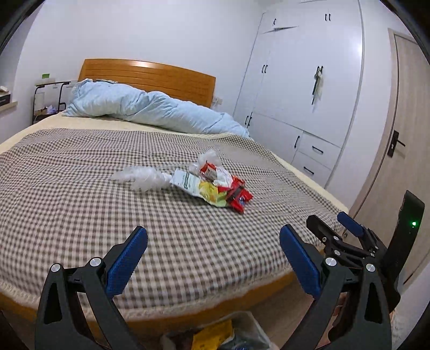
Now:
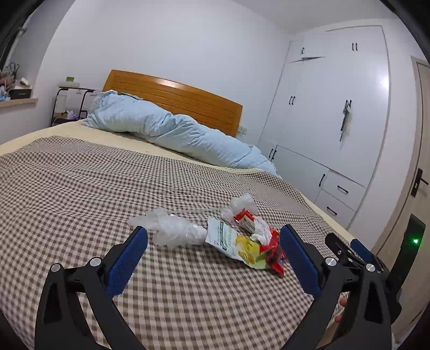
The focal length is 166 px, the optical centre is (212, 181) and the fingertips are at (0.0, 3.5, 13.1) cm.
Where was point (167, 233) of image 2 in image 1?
[139, 177]
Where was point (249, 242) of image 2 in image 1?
[211, 186]
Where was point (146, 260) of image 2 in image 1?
[125, 200]
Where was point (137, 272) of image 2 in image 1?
[118, 209]
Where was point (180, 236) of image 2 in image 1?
[149, 178]
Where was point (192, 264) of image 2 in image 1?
[161, 202]
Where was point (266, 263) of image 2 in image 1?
[226, 202]
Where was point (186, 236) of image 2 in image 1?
[154, 179]
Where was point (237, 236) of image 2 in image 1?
[201, 182]
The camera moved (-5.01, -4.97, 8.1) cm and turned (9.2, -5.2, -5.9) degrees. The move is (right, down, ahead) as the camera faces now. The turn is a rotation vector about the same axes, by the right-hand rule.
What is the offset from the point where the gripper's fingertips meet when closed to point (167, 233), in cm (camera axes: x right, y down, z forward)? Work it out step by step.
Match in image 1: (139, 177)
Lens distortion: too large to triangulate
Depth ≈ 25.3 cm
Right of the camera ≈ -7.3 cm
Down from the camera ≈ 8.4 cm
From the fingertips = (right, down, depth) - fingertips = (-7.3, 8.4, 25.3) - (0.0, 3.5, 13.1) = (-7.3, 4.9, 12.2) cm
Between the fingers? no
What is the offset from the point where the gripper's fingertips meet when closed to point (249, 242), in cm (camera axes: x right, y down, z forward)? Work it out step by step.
Match in image 1: (211, 186)
Lens distortion: too large to triangulate
Depth ≈ 34.6 cm
Right of the camera ≈ 8.3 cm
Down from the camera ≈ 13.7 cm
From the fingertips = (right, down, depth) - fingertips = (8.3, 13.7, 34.6) - (0.0, 3.5, 13.1) = (8.3, 10.2, 21.5) cm
Between the fingers? no
